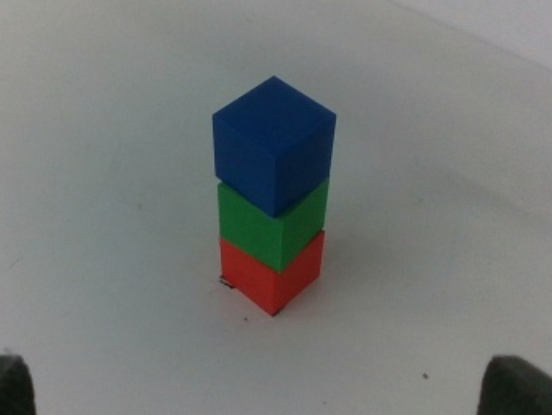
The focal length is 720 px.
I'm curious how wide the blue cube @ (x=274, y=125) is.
About 2.8 in
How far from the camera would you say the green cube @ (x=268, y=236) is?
About 17.0 in
